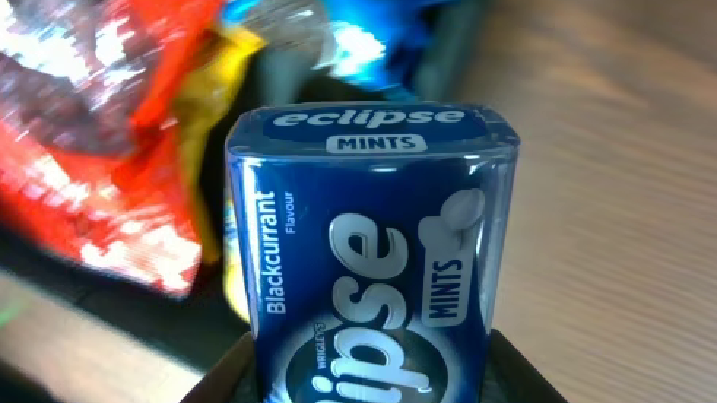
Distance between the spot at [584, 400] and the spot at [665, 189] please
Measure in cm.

12.5 cm.

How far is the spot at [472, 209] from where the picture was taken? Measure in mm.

66 mm.

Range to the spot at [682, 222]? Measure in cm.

20.0 cm.

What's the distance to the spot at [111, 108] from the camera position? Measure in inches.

7.1 in.

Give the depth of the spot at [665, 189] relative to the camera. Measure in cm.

19.6 cm.

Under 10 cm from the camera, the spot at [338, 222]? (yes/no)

Yes.

